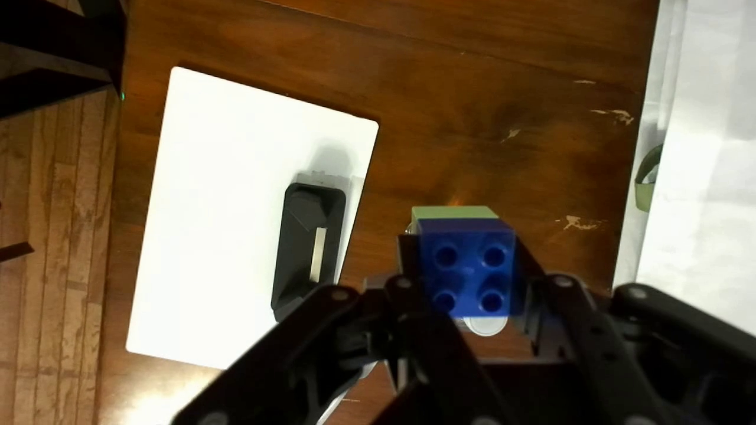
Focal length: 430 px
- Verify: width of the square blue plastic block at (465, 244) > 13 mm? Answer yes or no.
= yes
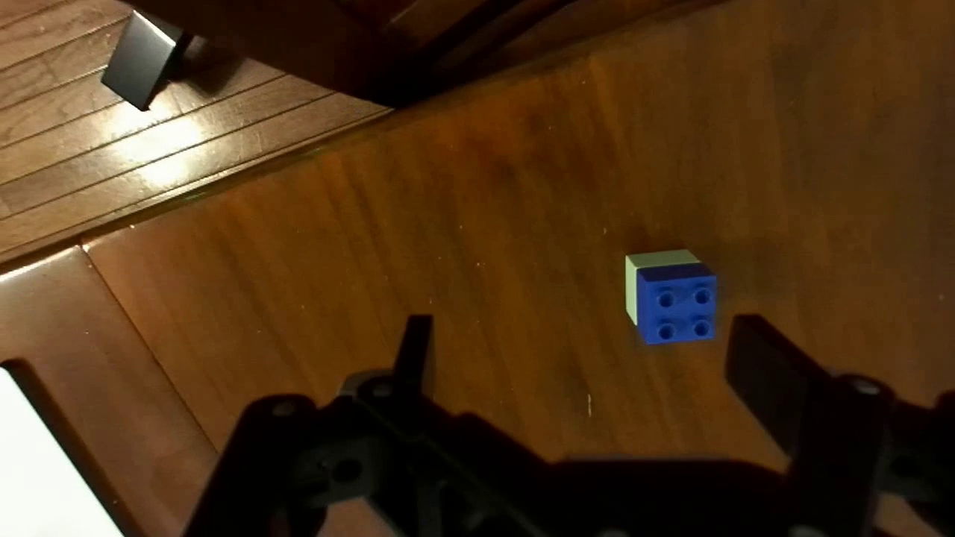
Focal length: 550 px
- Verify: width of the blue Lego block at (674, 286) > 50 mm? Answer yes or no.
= no
